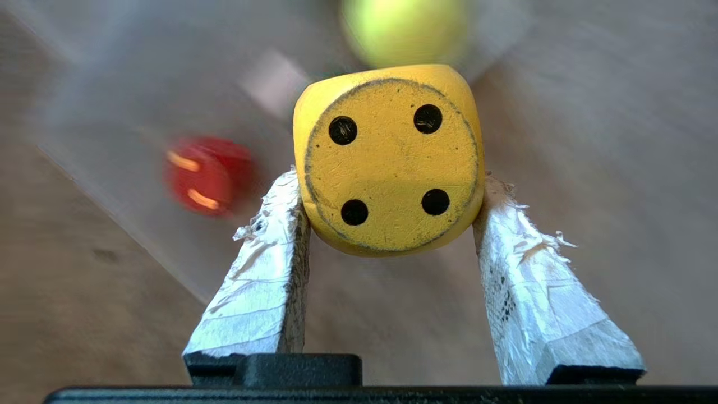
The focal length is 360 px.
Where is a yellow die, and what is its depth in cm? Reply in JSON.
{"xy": [390, 159], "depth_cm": 10.5}
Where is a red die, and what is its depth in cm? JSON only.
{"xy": [207, 174], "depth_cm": 26.7}
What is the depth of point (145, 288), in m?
0.367
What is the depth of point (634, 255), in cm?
28.1
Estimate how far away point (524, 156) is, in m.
0.280
